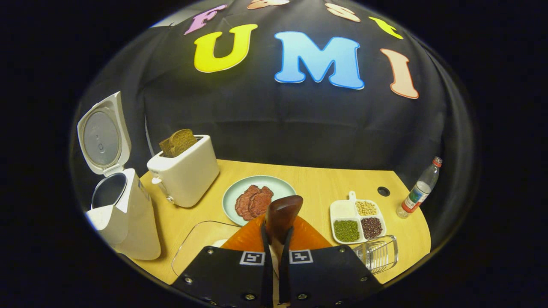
**Verify: the plate located at (239, 188) has smaller depth from the camera than the toaster located at (186, 170).**
No.

**What's the z-distance of the divided tray located at (344, 209) from the camera?**
309 millimeters.

**Let me know the depth of the wooden spoon located at (281, 214).**
88 millimeters.

